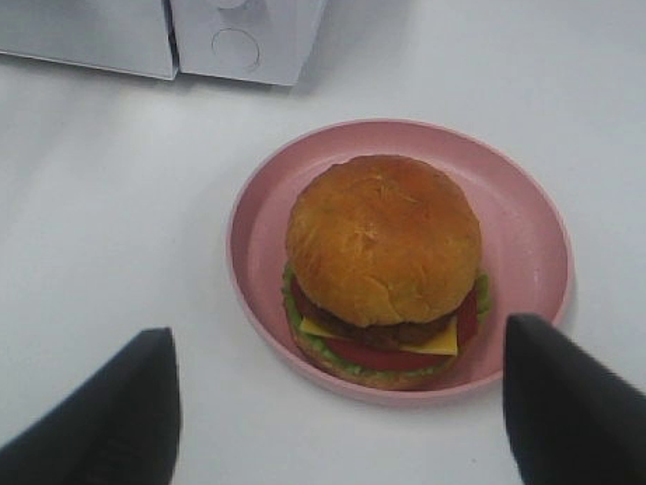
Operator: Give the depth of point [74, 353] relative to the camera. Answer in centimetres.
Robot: The depth is 40.2 centimetres.
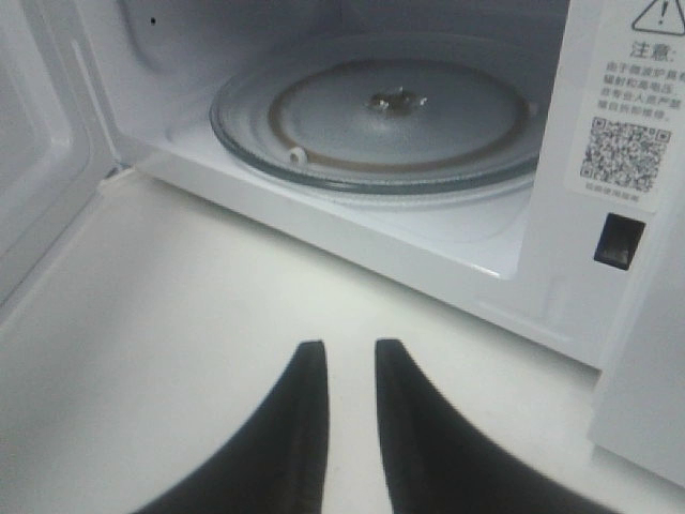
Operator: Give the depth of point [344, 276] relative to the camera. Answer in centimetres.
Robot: The depth is 30.1 centimetres.
